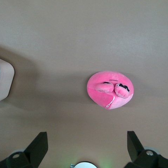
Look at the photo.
Query: How far must the end effector travel sideways and vertically to aim directly at the toy @ (x=110, y=89) in m?
Result: right by 0.059 metres, up by 0.011 metres
Query: The toy @ (x=110, y=89) — depth in m?
Result: 0.439 metres
